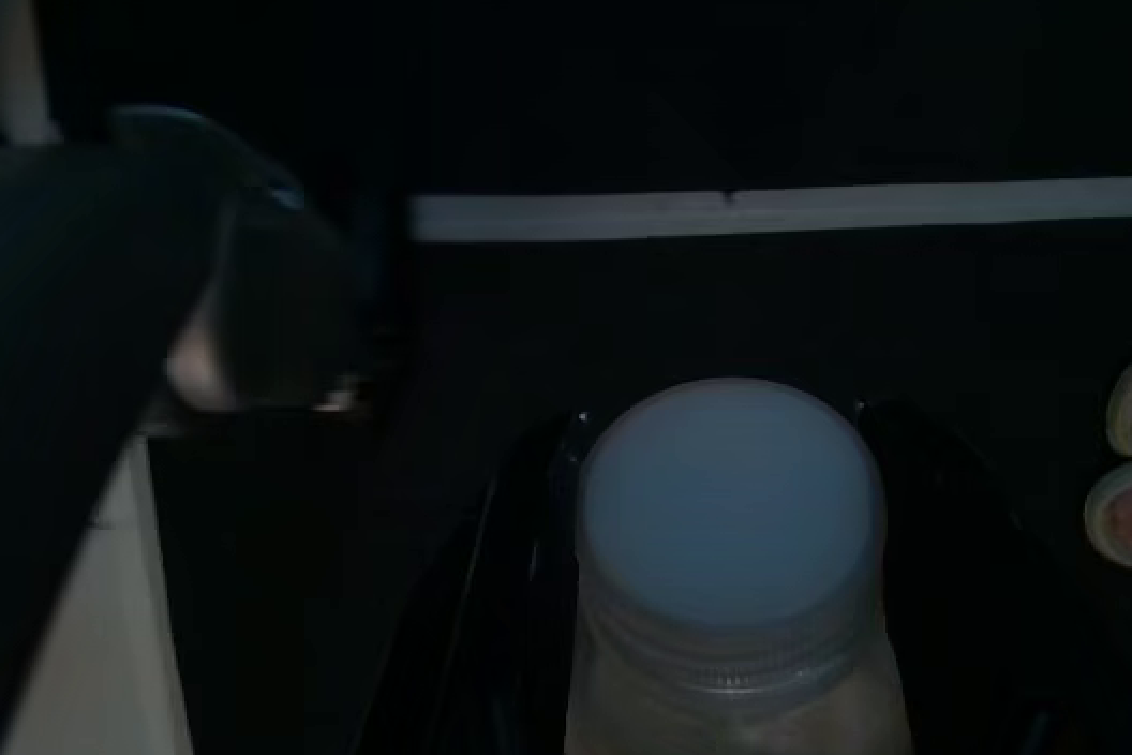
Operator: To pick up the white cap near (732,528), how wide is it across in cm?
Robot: Approx. 2.9 cm.
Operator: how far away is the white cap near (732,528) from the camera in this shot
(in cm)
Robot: Approx. 8.1 cm.
